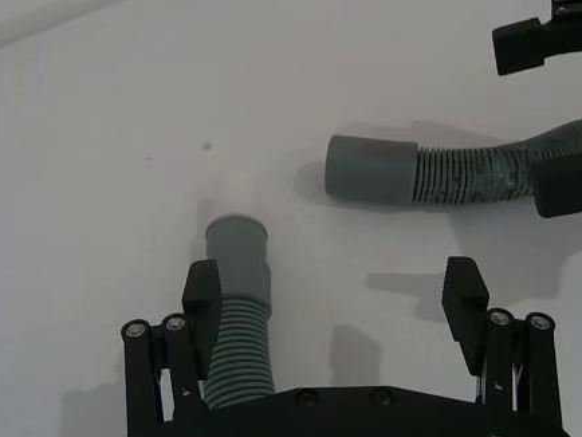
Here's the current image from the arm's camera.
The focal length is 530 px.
- what depth is the point at (102, 254) at
Answer in cm.
- 23.5 cm.
- Give the depth of the point at (467, 422) relative to the camera. Answer in cm.
- 10.6 cm.
- Need depth of the point at (0, 12) from the camera. Answer in cm.
- 32.7 cm.
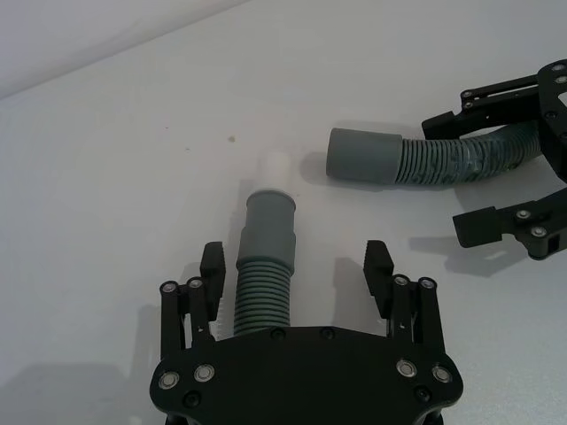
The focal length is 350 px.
- what depth is the pipe @ (262, 297) at
Answer in cm.
- 14.1 cm.
- Give the depth of the point at (374, 401) relative to the camera. Answer in cm.
- 8.6 cm.
- Need depth of the point at (416, 393) from the camera. Answer in cm.
- 8.9 cm.
